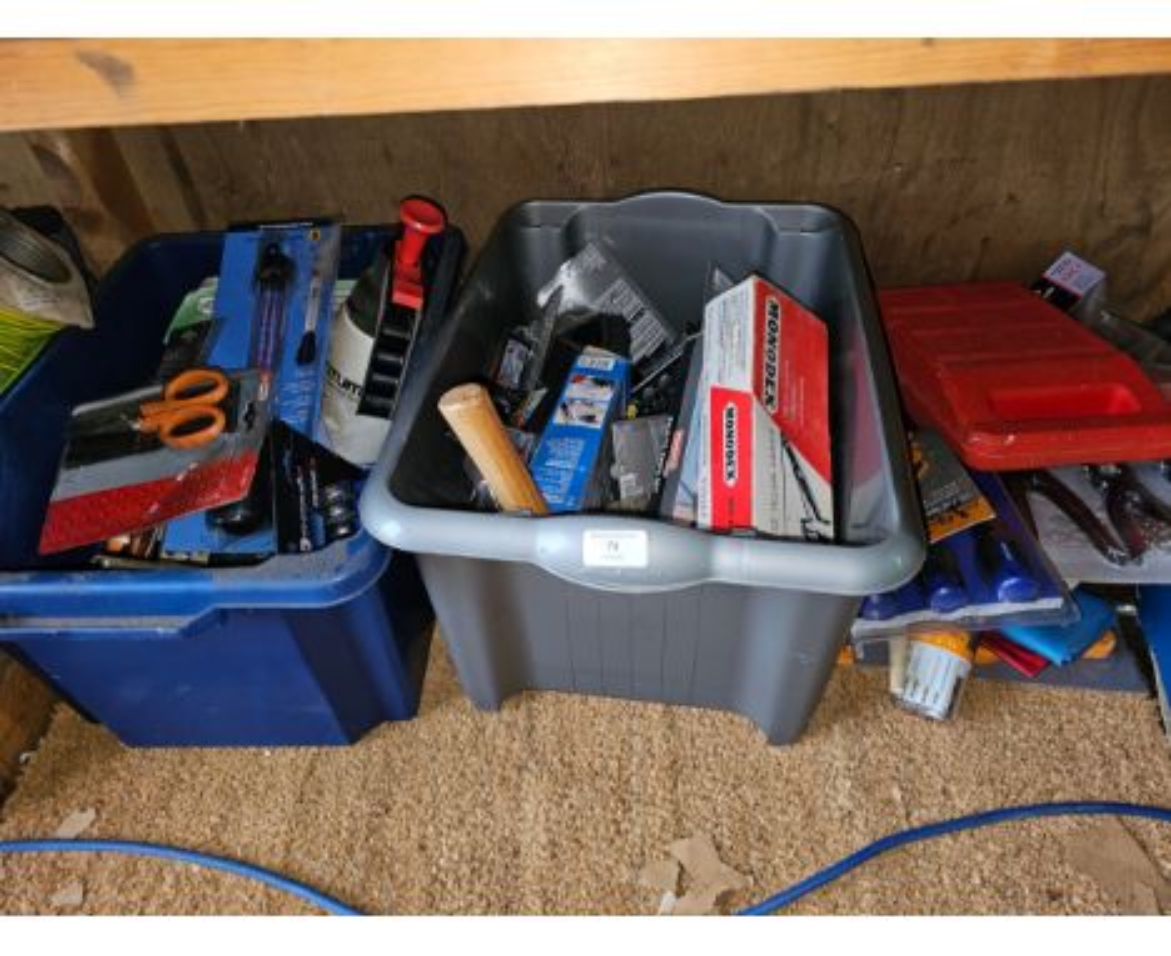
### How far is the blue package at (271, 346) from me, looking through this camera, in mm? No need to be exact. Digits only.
1076

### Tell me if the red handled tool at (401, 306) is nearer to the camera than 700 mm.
Nope.

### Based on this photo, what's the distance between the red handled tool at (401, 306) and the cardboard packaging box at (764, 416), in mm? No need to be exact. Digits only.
340

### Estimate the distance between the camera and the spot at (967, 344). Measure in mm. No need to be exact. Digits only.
1100

